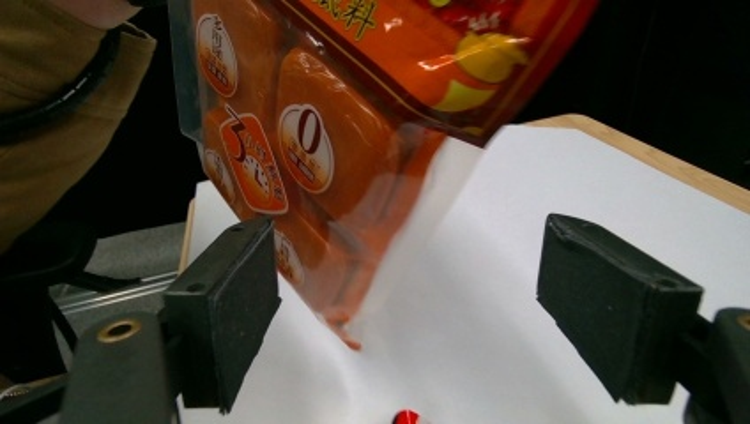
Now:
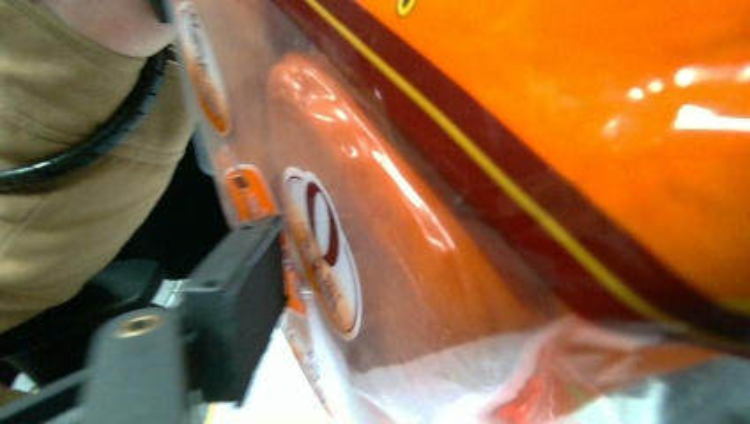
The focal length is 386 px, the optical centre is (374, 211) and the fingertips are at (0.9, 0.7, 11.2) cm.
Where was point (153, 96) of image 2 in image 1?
[112, 61]
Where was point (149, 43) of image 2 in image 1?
[116, 19]
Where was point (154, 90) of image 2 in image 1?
[113, 57]
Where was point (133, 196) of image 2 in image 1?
[86, 148]
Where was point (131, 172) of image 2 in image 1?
[89, 126]
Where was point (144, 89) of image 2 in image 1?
[107, 55]
